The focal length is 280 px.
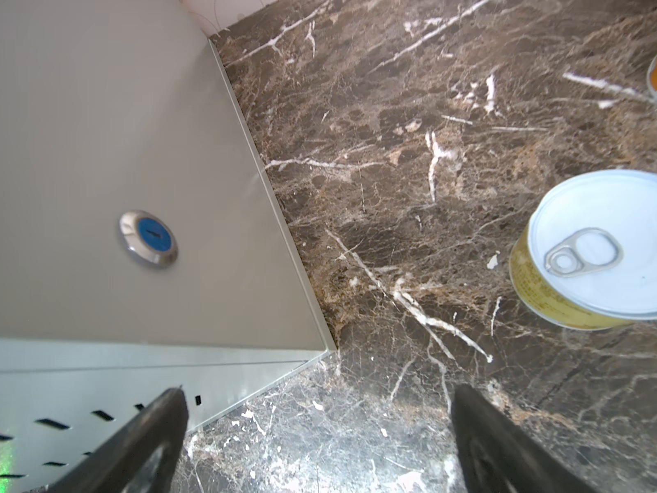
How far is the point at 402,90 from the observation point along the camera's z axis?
303mm

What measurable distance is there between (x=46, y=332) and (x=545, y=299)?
227 mm

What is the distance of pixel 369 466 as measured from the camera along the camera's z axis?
0.211m

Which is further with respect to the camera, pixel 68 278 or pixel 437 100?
pixel 437 100

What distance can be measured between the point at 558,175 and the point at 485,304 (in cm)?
11.1

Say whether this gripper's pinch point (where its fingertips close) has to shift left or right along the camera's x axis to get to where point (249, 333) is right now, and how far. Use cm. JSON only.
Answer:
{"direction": "left", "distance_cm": 3.8}

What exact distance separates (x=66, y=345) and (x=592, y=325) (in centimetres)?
25.3

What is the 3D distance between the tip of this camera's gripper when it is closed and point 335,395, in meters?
0.157

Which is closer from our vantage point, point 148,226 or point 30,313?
point 30,313

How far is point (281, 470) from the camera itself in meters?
0.233

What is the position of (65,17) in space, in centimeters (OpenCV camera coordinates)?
(-14.3, -11.6, 14.3)

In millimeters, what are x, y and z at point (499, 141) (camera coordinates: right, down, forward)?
(149, -86, 247)

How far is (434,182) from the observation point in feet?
0.846

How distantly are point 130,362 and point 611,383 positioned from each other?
261 mm

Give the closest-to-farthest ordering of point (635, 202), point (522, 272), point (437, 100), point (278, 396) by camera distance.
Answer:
point (635, 202) → point (522, 272) → point (278, 396) → point (437, 100)

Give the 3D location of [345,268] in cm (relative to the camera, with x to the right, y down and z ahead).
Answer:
(1.6, 1.9, 26.6)

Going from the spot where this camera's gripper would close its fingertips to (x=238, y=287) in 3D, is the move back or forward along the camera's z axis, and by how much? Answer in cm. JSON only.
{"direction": "forward", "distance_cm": 6.6}

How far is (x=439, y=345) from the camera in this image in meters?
0.218

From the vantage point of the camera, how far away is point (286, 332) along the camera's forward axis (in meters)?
0.186

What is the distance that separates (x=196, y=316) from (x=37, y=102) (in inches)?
3.85

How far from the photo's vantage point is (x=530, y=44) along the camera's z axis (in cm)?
26.3

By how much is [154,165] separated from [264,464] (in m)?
0.241

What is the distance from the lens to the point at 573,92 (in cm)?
23.6

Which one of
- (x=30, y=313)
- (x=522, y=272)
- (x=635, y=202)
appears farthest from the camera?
(x=522, y=272)

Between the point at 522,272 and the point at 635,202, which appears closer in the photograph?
the point at 635,202

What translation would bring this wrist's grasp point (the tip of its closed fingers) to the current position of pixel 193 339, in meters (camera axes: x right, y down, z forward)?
(-0.051, -0.014, 0.016)

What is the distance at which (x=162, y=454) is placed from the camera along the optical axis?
8.1 cm
